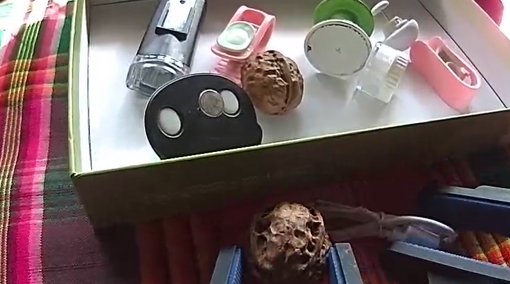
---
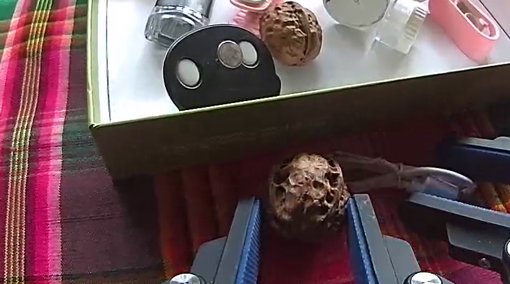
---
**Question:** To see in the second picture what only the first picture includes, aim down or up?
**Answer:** up

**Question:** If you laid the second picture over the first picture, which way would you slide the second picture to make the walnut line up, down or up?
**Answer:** down

